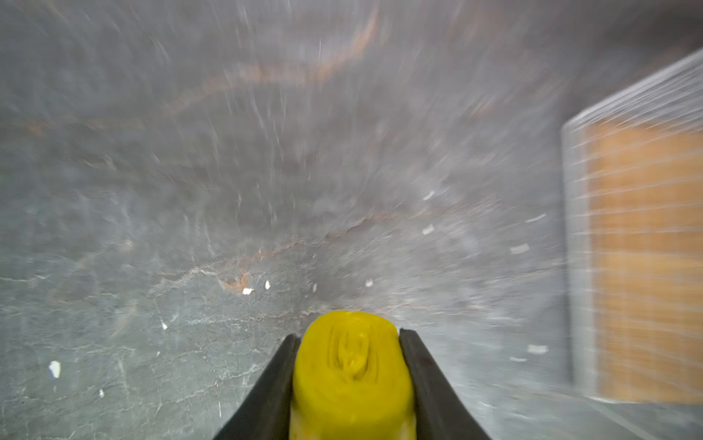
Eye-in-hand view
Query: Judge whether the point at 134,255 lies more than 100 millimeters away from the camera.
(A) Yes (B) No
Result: (A)
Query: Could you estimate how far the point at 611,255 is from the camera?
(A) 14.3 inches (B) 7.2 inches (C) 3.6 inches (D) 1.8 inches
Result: (B)
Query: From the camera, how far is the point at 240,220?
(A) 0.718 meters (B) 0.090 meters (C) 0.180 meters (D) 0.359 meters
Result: (C)
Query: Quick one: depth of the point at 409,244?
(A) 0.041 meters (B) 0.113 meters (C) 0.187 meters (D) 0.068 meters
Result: (C)
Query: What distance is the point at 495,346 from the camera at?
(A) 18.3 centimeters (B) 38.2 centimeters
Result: (A)
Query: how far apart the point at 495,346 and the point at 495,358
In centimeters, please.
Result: 0.8 centimeters
